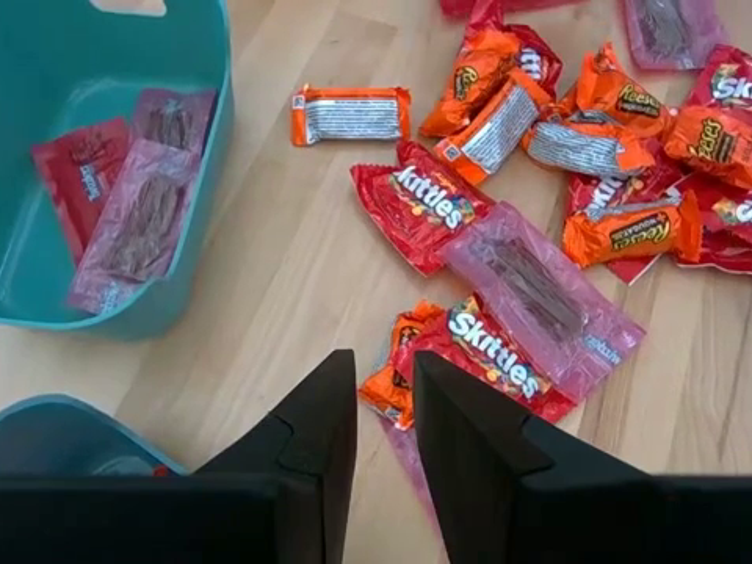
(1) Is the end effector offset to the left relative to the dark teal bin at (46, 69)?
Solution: No.
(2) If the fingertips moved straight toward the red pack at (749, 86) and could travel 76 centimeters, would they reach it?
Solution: Yes.
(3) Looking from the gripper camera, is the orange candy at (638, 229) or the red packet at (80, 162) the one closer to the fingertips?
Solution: The orange candy.
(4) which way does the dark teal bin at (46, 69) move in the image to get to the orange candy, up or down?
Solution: Down.
